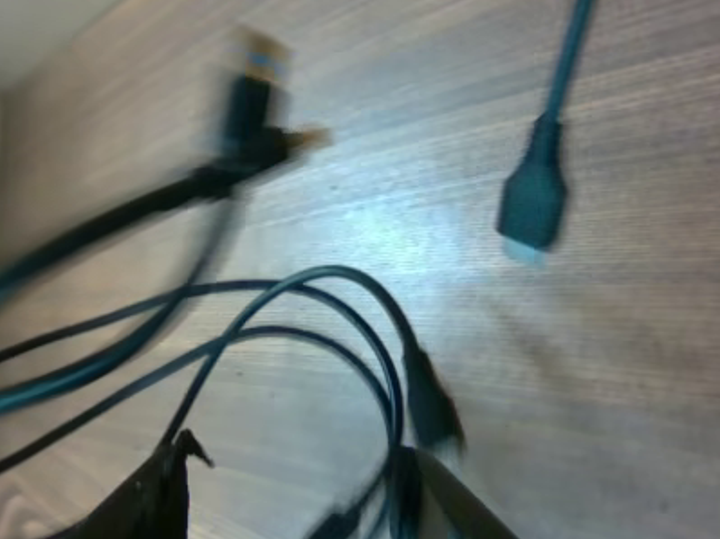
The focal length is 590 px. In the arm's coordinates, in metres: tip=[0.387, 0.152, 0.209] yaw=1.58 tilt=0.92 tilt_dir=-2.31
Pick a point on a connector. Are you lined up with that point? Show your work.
Connector: at (533, 204)
Where the gripper would land, going straight down: (650, 396)
Gap right in the image ≈ -0.046 m
Gap up in the image ≈ 0.092 m
Image right, in the arm's axes = (cos(yaw), sin(yaw)) = (cos(1.58), sin(1.58)) = (-0.009, 1.000)
Image up, in the arm's axes = (-sin(yaw), cos(yaw)) = (-1.000, -0.009)
Move = gap right · image right + gap up · image up = -0.046 · (-0.009, 1.000) + 0.092 · (-1.000, -0.009) = (-0.092, -0.047) m
Goal = tip + move = (0.387, 0.152) + (-0.092, -0.047) = (0.295, 0.105) m
Distance to move = √((-0.092)² + (-0.047)²) = 0.103 m
Lined up (within 0.02 m)? 0.103 ≥ 0.02, so no
